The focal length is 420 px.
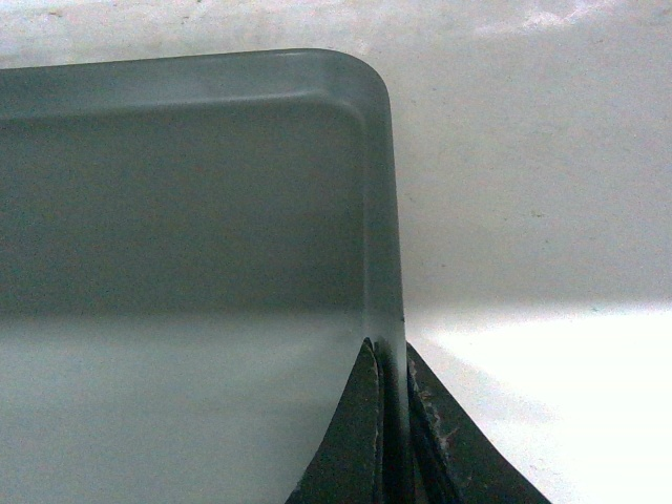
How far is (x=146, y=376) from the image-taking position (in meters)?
0.110

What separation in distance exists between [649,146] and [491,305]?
87mm

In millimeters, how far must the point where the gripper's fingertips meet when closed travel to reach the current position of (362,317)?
13

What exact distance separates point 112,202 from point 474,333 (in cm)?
13.1

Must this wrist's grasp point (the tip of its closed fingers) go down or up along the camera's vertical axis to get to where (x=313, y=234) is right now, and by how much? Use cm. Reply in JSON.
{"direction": "up", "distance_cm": 3.0}

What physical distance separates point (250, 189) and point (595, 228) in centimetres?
11.4

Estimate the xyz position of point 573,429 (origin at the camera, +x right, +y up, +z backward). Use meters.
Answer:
(0.055, -0.041, -0.098)

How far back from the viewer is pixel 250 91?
17.1 cm

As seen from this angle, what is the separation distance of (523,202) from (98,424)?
0.459ft

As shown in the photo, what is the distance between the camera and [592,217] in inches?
5.22

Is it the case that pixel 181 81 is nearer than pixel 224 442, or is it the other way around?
pixel 224 442

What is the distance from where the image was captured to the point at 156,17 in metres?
0.244

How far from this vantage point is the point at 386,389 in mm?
87

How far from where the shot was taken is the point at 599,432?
0.318ft

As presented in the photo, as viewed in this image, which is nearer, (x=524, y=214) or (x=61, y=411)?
(x=61, y=411)

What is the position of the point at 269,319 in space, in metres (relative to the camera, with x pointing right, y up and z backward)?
(-0.020, -0.017, -0.116)

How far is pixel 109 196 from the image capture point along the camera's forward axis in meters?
0.152

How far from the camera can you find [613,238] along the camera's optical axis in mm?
127

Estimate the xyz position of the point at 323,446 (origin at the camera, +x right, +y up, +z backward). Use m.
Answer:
(-0.003, -0.031, -0.068)

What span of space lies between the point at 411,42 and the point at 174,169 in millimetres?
130

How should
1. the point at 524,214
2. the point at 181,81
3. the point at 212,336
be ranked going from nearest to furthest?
1. the point at 212,336
2. the point at 524,214
3. the point at 181,81

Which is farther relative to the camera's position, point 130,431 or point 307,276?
point 307,276

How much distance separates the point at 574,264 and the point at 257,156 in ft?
0.373

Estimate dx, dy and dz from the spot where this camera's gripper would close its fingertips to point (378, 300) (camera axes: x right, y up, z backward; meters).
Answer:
(0.001, 0.011, -0.009)

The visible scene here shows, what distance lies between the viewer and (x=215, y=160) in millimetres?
160

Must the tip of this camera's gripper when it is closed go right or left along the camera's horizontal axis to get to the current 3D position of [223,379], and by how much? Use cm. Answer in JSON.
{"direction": "left", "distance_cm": 3.9}

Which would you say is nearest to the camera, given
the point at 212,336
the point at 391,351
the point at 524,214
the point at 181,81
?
the point at 391,351
